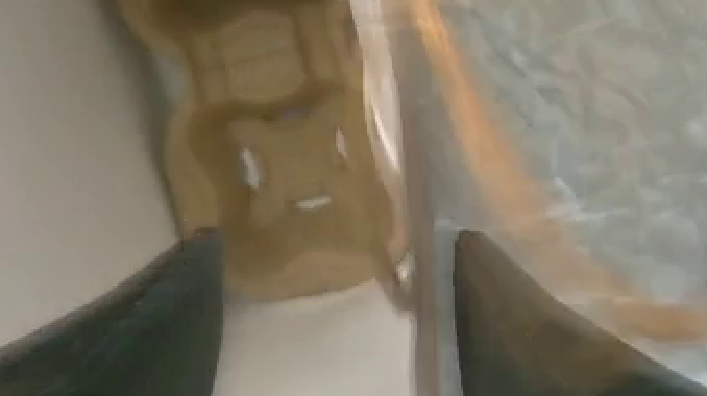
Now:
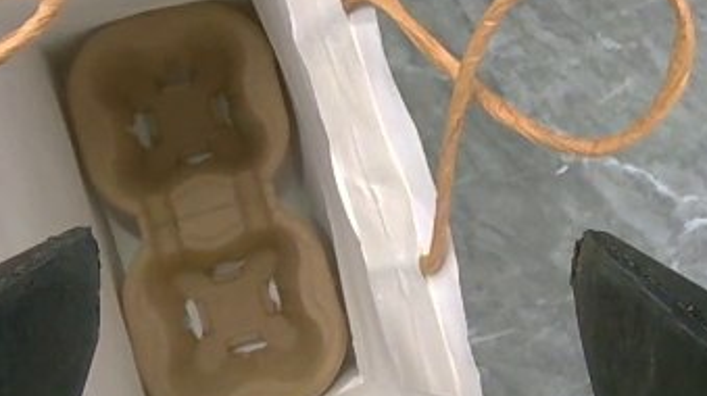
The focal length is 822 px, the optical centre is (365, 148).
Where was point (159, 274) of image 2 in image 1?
[206, 125]
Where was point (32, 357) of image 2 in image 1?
on the gripper
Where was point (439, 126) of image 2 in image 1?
out of view
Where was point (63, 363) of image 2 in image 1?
on the gripper
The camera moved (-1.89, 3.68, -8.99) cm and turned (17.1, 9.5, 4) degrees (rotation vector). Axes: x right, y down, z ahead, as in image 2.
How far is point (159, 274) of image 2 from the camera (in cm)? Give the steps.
In image 1: (206, 125)
Lens distortion: small
Corrected for the turn = (206, 125) rotated by (-17.1, -9.5, -4) degrees = (56, 399)
Disparity in y = 399 - 274 = 125 px
Pixels from centre = 399 - 148 = 251 px
Depth = (focal length * move down - pixels from centre * move ahead) / disparity = (822 * 3.68 - 251 * (-8.99)) / 125 = (3024.96 - (-2256.49)) / 125 = 5281.45 / 125 = 42.3 cm
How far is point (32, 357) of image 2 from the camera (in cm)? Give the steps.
In image 1: it moves with the camera, so can't triangulate
Estimated depth ≈ 11.9 cm
